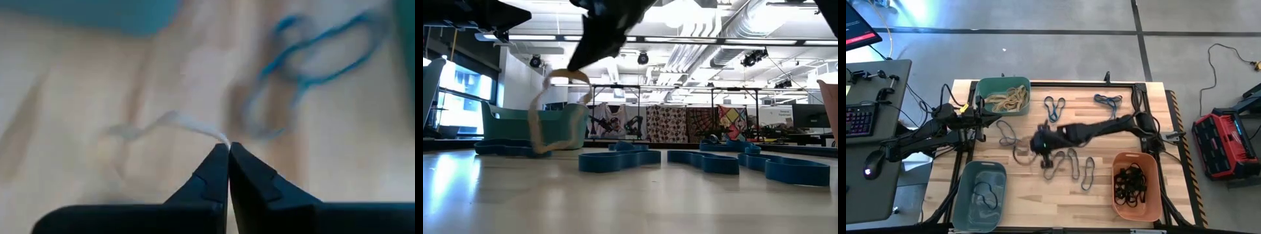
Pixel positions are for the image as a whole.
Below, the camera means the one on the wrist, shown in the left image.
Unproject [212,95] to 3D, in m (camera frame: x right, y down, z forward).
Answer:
(0.005, -0.024, 0.261)

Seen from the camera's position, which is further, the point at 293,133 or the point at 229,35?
the point at 229,35

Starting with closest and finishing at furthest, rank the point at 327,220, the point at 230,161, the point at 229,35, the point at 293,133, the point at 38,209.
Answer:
the point at 327,220 < the point at 230,161 < the point at 38,209 < the point at 293,133 < the point at 229,35

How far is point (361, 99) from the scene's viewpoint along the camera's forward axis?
0.278 m

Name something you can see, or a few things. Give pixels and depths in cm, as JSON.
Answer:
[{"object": "thin pale strip", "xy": [161, 122], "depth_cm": 24.5}]

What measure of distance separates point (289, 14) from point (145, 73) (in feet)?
0.654

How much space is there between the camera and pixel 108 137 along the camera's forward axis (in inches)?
9.25

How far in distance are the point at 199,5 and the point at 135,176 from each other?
0.216 m

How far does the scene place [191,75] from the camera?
0.265 metres

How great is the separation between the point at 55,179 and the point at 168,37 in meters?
0.187

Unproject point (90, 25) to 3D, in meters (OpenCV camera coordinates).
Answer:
(-0.135, -0.105, 0.270)

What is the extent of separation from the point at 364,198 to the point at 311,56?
0.168 metres

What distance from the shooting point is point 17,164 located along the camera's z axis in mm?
218

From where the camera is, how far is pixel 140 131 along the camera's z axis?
9.45 inches

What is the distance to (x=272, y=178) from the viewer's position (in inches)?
2.81

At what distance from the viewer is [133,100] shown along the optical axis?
0.818ft

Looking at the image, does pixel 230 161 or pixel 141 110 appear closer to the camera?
pixel 230 161

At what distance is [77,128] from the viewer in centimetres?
23.4
